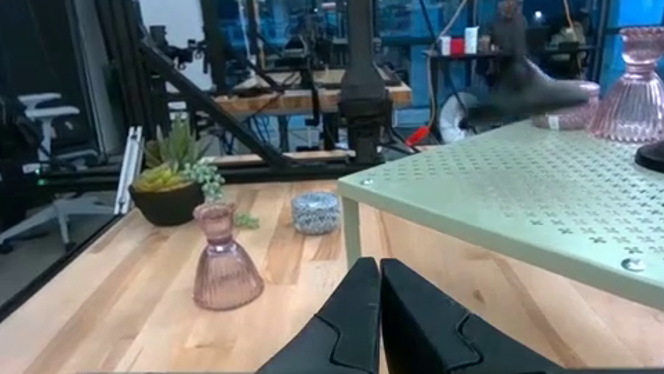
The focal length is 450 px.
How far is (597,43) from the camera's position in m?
3.62

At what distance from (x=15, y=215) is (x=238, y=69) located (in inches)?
76.89

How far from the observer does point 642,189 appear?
0.27 m

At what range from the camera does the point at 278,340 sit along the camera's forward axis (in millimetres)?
375

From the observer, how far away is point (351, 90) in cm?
70.8

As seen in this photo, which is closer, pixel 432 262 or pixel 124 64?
pixel 432 262

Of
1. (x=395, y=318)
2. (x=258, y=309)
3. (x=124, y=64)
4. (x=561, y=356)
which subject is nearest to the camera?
(x=395, y=318)

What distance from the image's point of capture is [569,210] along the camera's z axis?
9.91 inches

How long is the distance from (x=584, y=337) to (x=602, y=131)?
0.18m

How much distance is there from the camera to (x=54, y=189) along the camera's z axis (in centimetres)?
82.6

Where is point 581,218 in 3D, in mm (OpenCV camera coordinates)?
(136, 17, 240)

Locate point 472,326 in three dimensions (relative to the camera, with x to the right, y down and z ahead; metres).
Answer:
(0.023, 0.022, 0.071)

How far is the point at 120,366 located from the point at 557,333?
1.154 feet

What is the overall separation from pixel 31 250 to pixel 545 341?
315.4 centimetres

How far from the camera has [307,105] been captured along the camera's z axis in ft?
5.63

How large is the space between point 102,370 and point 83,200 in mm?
3280

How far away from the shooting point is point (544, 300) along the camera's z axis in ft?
1.30

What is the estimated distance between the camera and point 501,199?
27.6cm

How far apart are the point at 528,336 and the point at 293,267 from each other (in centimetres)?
24.5

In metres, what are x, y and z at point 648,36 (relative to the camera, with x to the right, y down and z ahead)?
(0.261, -0.124, 0.368)

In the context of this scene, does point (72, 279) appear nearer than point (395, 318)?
No

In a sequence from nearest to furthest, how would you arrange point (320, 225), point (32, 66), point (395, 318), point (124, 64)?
point (395, 318)
point (320, 225)
point (124, 64)
point (32, 66)

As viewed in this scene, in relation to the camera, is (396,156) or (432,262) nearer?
(432,262)
